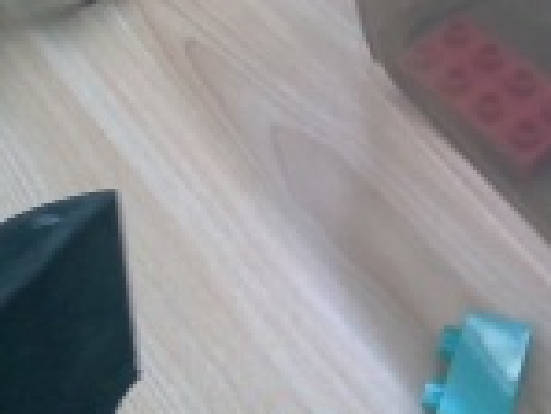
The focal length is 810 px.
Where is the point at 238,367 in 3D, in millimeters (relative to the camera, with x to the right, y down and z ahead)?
(-9, 47, 242)

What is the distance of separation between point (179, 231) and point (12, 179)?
6.6 centimetres

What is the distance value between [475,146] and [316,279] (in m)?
0.065

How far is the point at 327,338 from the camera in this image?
241mm

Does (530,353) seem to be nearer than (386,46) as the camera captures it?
Yes

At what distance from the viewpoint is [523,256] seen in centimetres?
24.3

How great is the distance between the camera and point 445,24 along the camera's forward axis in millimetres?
215

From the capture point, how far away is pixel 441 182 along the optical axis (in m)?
0.264

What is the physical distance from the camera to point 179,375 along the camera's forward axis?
0.800 feet

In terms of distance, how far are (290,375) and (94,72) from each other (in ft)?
0.489

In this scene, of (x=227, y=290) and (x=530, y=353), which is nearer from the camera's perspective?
(x=530, y=353)

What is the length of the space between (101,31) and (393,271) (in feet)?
0.531

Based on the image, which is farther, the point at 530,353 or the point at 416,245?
the point at 416,245

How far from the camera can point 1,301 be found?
0.243 ft

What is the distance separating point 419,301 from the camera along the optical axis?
242 millimetres

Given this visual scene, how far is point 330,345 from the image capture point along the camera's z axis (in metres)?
0.239

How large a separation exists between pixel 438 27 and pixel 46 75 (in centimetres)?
16.7

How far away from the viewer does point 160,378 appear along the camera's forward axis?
245 mm

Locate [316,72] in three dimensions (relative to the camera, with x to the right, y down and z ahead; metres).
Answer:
(0.016, -0.051, 0.301)

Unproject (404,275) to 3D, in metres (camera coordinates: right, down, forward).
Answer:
(0.041, 0.021, 0.247)

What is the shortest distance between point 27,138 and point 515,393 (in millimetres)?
196
